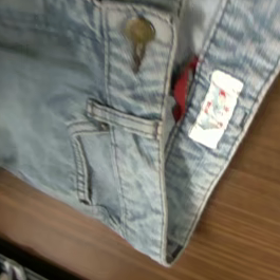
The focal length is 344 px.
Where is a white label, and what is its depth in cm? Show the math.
Position in the image: (214, 108)
Opposite edges: (201, 103), (231, 115)
Size in pixels = sqrt((231 - 201)**2 + (115 - 103)**2) = 32 px
Real size ~ 1.9 cm
Distance = focal length * real size / size in pixels = 344 * 1.9 / 32 = 20.4 cm
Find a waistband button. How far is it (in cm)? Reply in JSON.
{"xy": [138, 32], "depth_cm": 18.9}
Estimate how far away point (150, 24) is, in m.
0.184
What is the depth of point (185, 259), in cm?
30.6
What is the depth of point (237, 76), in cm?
18.6
